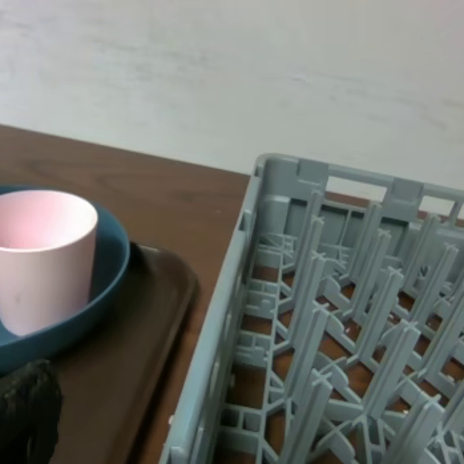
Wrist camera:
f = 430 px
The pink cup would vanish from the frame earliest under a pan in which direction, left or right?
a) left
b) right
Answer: b) right
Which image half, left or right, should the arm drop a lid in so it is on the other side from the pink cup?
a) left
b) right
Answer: b) right
